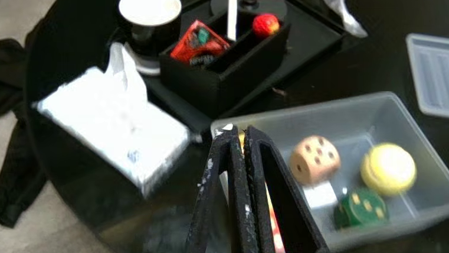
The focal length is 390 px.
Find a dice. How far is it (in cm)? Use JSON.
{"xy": [314, 160], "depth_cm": 48.2}
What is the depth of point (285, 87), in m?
0.62
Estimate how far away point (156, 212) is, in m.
0.49
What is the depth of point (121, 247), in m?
0.46
